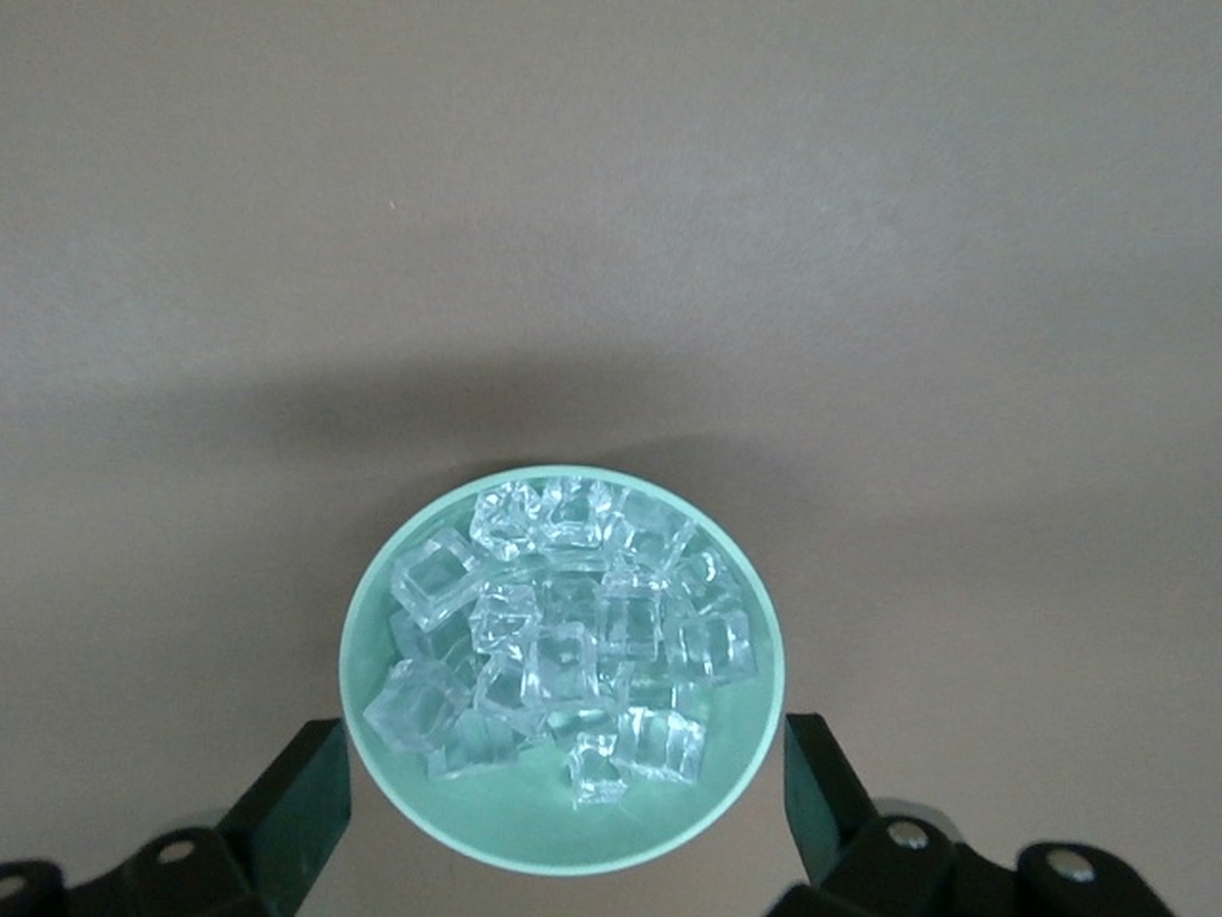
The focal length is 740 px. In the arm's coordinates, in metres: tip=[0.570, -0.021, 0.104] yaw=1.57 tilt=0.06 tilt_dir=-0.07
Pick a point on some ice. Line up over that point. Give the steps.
Ice: pixel (566, 640)
Going straight down, the gripper lands at: (580, 605)
Gap right in the image: about -0.005 m
Gap up in the image: about -0.012 m
Image right, in the arm's axes = (cos(yaw), sin(yaw)) = (cos(1.57), sin(1.57)) = (0.001, 1.000)
Image up, in the arm's axes = (-sin(yaw), cos(yaw)) = (-1.000, 0.001)
Move = gap right * image right + gap up * image up = -0.005 * (0.001, 1.000) + (-0.012) * (-1.000, 0.001) = (0.012, -0.005) m
New position = tip + move = (0.570, -0.021) + (0.012, -0.005) = (0.582, -0.026) m
Distance to move = sqrt(0.012^2 + (-0.005)^2) = 0.013 m
Lined up before the move (within 0.02 m)? 0.013 < 0.02, so yes
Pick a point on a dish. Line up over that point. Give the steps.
Dish: pixel (554, 835)
Going straight down, the gripper lands at: (580, 605)
Gap right in the image: about -0.010 m
Gap up in the image: about -0.079 m
Image right, in the arm's axes = (cos(yaw), sin(yaw)) = (cos(1.57), sin(1.57)) = (0.001, 1.000)
Image up, in the arm's axes = (-sin(yaw), cos(yaw)) = (-1.000, 0.001)
Move = gap right * image right + gap up * image up = -0.010 * (0.001, 1.000) + (-0.079) * (-1.000, 0.001) = (0.079, -0.010) m
New position = tip + move = (0.570, -0.021) + (0.079, -0.010) = (0.649, -0.031) m
Distance to move = sqrt(0.079^2 + (-0.010)^2) = 0.080 m
Lined up before the move (within 0.02 m)? 0.080 >= 0.02, so no
